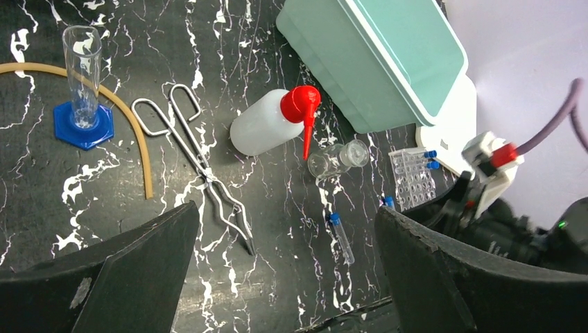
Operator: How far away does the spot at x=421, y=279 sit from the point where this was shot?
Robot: The camera is 0.088 m from the spot at x=421, y=279.
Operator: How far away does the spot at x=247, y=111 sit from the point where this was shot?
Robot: The camera is 0.361 m from the spot at x=247, y=111.
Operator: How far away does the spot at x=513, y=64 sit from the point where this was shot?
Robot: The camera is 0.735 m from the spot at x=513, y=64.
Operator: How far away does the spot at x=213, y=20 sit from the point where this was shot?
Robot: The camera is 0.423 m from the spot at x=213, y=20.
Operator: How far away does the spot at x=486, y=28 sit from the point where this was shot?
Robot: The camera is 0.786 m from the spot at x=486, y=28.
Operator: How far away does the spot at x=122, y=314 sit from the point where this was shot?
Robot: The camera is 0.077 m from the spot at x=122, y=314.
